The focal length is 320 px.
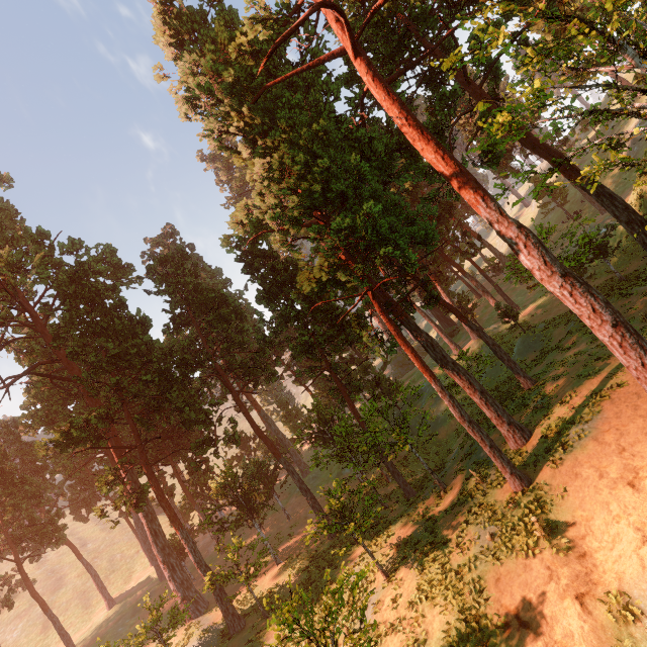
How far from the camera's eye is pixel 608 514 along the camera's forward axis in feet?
35.8

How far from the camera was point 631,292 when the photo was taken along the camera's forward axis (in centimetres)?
2220

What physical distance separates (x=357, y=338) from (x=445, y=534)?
1312 cm

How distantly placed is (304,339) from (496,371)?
19.3 m

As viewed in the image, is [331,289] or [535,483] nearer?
[535,483]

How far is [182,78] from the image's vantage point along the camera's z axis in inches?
912

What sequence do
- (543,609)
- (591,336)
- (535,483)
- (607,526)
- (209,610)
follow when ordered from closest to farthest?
(543,609) < (607,526) < (535,483) < (591,336) < (209,610)

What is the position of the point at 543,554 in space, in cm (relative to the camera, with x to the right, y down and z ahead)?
(774, 813, 1139)

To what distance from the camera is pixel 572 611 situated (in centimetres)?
936

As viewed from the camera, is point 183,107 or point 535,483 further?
point 183,107

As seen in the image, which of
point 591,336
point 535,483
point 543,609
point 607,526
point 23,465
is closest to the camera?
point 543,609

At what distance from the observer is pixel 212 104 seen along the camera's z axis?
71.3 feet

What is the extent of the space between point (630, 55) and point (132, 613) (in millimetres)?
57857

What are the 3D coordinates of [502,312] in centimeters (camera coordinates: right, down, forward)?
(1636, -97, 2950)

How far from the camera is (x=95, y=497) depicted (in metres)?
49.6

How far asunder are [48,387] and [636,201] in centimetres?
6274

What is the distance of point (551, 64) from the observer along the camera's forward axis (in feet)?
48.1

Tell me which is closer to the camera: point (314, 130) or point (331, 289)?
point (314, 130)

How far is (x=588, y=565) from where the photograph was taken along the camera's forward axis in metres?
10.3

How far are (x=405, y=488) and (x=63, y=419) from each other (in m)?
39.4

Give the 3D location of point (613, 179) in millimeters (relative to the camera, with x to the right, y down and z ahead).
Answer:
(39869, -19830, 44531)

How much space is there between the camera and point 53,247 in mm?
29344

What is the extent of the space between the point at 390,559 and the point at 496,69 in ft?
105
